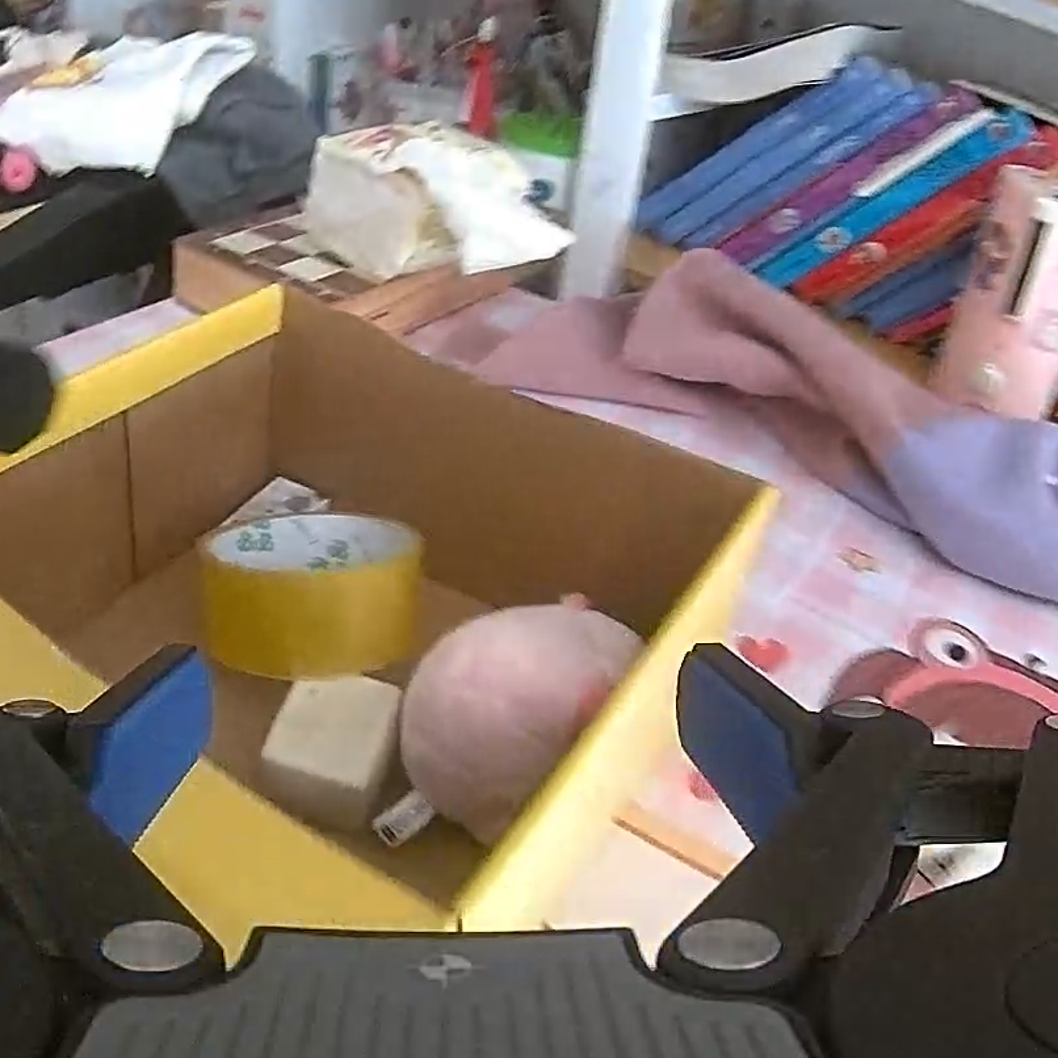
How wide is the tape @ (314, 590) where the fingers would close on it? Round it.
~0.08 m
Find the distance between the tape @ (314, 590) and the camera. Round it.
~0.35 m
